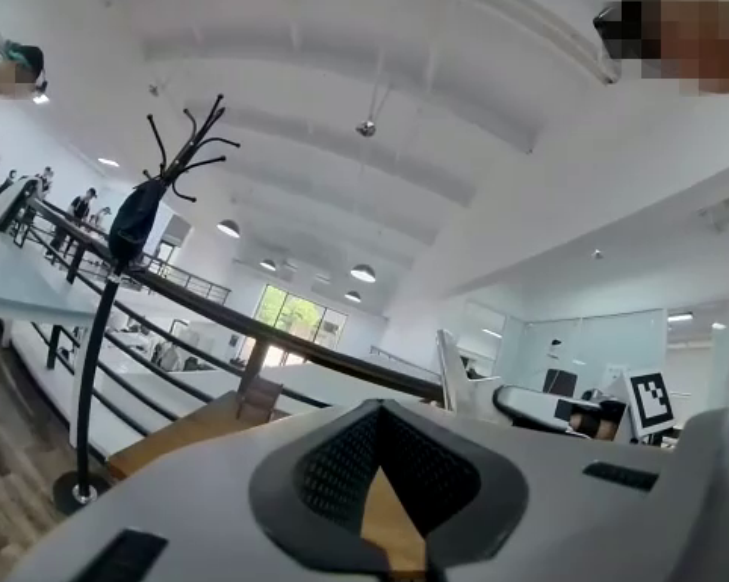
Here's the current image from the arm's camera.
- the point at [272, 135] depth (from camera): 338cm
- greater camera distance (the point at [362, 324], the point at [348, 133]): the point at [362, 324]
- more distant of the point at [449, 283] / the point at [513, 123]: the point at [449, 283]
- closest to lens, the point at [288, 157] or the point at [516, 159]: the point at [516, 159]
